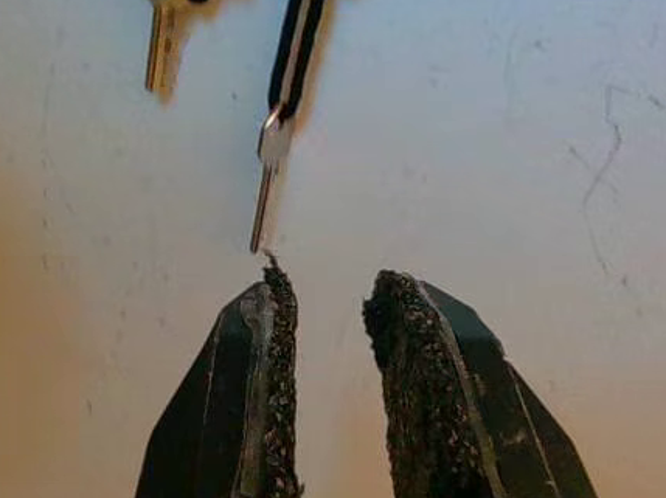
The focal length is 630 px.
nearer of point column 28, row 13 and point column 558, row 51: Point column 558, row 51
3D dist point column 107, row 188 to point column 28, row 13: 6.6 centimetres
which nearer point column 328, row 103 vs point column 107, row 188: Point column 328, row 103
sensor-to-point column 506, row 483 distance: 7.1 centimetres
